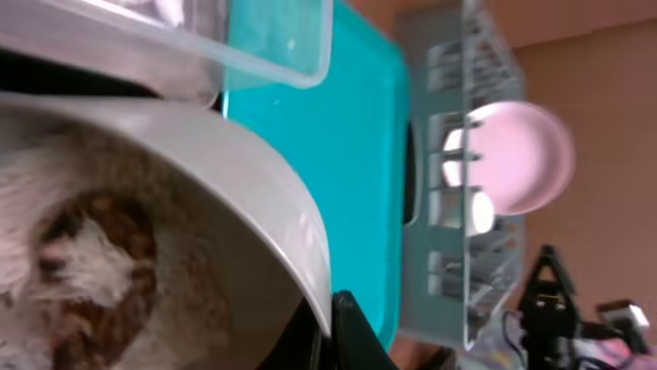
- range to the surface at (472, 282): 73 centimeters.
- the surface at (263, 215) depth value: 8 centimeters.
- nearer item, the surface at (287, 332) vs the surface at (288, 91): The surface at (287, 332).
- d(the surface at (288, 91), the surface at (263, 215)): 25 centimeters.
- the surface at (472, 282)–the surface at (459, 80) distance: 48 centimeters.
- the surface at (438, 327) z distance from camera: 46 centimeters.
